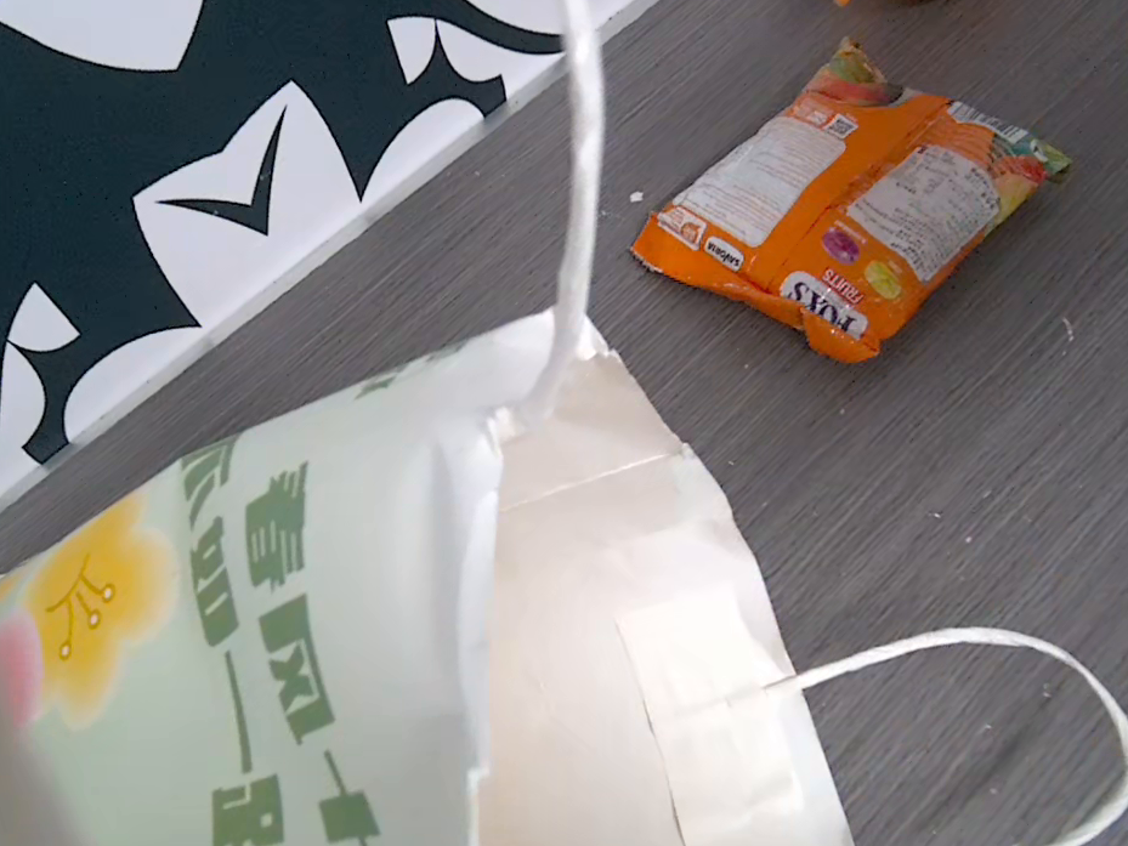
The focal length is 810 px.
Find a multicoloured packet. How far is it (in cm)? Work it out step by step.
Pixel: (833, 221)
Edge pixels: (769, 121), (933, 291)
Size in the image = sqrt((933 - 769)**2 + (291 - 121)**2) = 236 px
Real size ~ 11.2 cm
Distance from the camera = focal length * real size / size in the image = 810 * 11.2 / 236 = 38.4 cm
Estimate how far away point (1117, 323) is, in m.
0.350
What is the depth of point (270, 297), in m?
0.486
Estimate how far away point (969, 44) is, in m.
0.442
